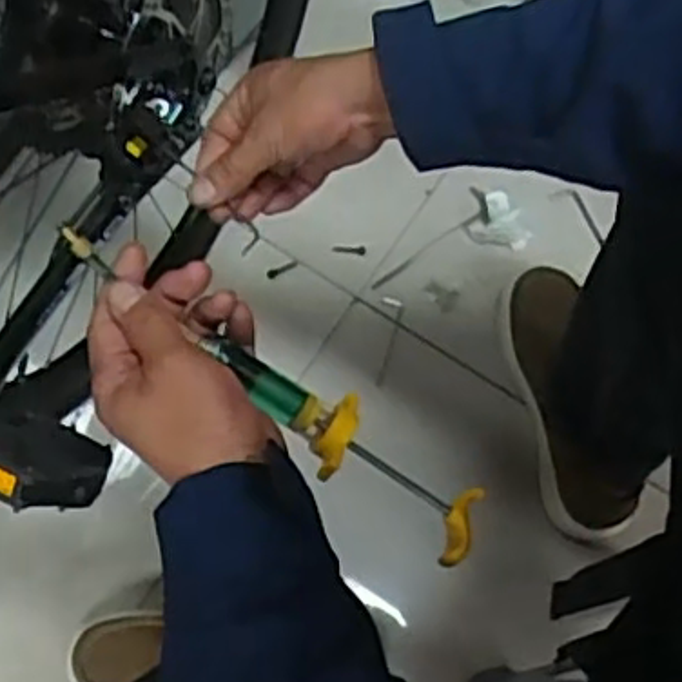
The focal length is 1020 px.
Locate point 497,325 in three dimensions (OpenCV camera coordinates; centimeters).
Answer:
(15.9, -1.4, 104.7)

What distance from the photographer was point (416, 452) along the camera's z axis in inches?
39.16

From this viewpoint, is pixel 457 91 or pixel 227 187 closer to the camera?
pixel 457 91

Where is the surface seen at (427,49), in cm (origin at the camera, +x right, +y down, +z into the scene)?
(4.7, -16.0, 58.0)

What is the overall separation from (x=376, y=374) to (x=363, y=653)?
0.575 metres

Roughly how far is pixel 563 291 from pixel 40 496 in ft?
1.966

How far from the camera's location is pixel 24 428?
1.960 ft

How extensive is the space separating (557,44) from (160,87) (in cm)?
29.9

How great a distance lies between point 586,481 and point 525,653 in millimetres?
179

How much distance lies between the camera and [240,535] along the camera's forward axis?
0.464 metres

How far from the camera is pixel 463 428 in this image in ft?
3.303

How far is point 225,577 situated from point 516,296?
0.611 m

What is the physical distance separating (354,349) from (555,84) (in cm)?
50.8

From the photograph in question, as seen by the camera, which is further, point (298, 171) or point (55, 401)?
point (55, 401)

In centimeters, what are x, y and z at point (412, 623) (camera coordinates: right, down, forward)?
(6.8, 26.5, 94.5)

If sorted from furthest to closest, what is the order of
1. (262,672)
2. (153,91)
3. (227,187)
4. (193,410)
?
1. (153,91)
2. (227,187)
3. (193,410)
4. (262,672)

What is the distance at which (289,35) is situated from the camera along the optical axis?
1049mm

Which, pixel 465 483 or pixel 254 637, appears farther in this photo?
pixel 465 483

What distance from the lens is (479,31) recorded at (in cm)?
56.8

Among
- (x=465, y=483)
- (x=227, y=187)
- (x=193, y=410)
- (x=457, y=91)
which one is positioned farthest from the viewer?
(x=465, y=483)

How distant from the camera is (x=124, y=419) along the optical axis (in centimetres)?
50.8

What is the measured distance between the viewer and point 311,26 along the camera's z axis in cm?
115.0

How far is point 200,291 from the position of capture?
1.813ft
